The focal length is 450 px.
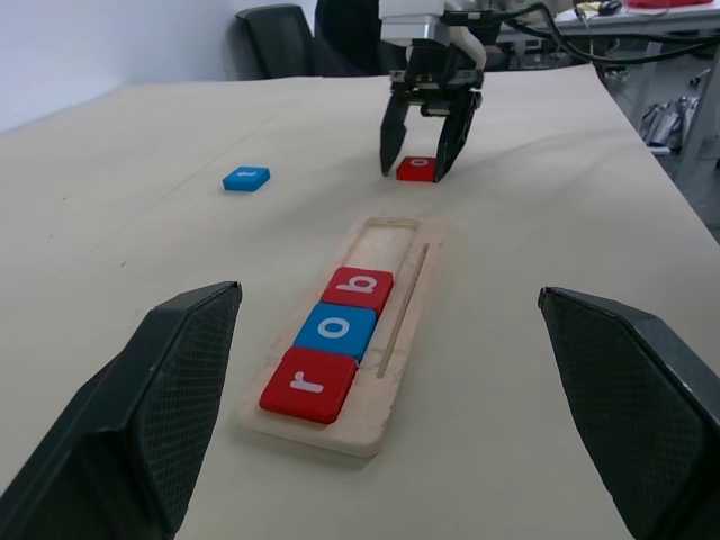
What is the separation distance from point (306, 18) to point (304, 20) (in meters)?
0.01

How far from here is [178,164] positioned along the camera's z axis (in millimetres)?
446

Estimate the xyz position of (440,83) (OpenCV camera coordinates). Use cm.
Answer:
(6.0, -14.1, 32.9)

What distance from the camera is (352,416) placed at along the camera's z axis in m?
0.16

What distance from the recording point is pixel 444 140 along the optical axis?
34.1cm

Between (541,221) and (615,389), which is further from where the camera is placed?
(541,221)

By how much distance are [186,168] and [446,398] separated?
36.0cm

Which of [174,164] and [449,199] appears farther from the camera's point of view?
[174,164]

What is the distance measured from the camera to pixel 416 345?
20.9 cm

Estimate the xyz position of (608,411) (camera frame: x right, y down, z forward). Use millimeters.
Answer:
(43, 24, 76)

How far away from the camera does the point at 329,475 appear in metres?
0.16

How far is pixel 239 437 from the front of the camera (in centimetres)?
17.6

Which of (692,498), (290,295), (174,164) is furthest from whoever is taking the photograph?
(174,164)

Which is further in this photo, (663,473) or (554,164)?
(554,164)

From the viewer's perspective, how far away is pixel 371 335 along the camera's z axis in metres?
0.20

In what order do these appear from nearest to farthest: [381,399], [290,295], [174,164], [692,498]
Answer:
[692,498]
[381,399]
[290,295]
[174,164]

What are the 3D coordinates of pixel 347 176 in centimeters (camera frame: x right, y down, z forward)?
(-1.1, -8.2, 37.7)

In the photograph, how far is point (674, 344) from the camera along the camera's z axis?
68 millimetres

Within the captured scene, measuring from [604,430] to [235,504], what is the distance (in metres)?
0.12

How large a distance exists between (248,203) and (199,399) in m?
0.29

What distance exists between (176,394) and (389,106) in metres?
0.33

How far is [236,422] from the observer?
181mm

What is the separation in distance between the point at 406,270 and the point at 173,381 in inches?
7.36
